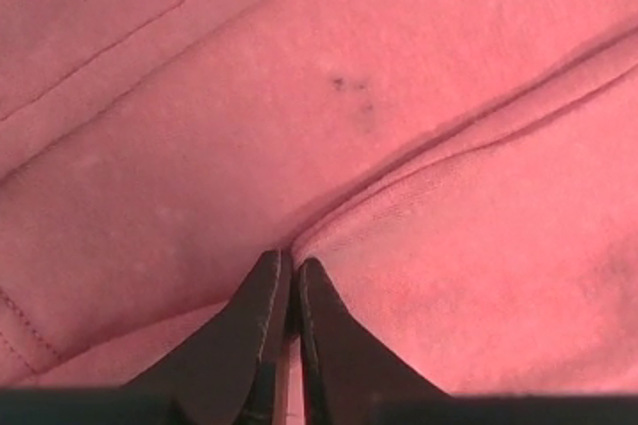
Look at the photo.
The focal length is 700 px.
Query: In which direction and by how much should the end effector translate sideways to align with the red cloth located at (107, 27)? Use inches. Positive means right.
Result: -1.4
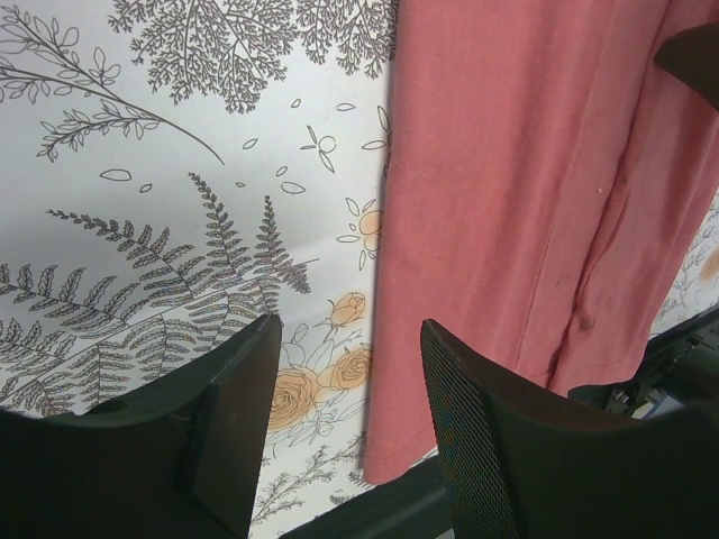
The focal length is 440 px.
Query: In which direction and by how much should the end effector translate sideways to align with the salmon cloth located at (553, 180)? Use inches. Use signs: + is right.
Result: +4.2
